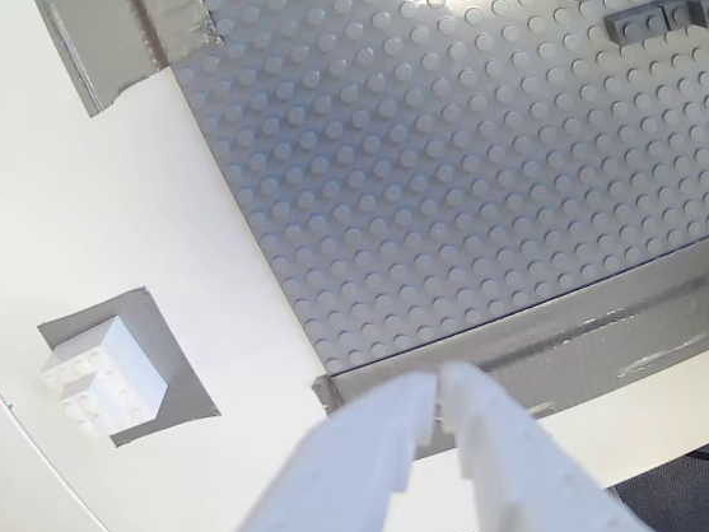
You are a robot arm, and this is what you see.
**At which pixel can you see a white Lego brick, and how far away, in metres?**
x=103, y=376, 0.21 m

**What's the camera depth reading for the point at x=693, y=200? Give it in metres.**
~0.20 m

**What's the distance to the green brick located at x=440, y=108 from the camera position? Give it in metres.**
not visible

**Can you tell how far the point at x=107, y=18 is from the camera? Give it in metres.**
~0.18 m

